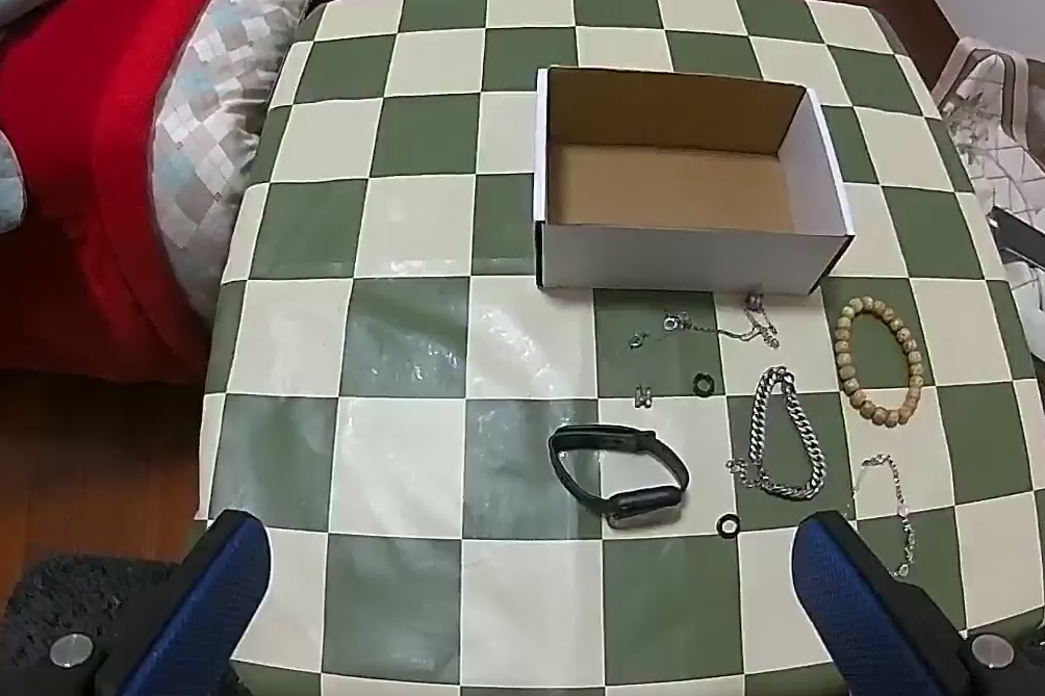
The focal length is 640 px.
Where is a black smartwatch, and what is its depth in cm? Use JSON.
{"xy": [623, 507], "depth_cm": 32.1}
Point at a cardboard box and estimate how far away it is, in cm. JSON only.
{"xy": [664, 178], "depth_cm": 42.3}
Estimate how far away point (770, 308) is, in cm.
38.2
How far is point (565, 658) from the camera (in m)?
0.302
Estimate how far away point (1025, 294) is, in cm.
64.7
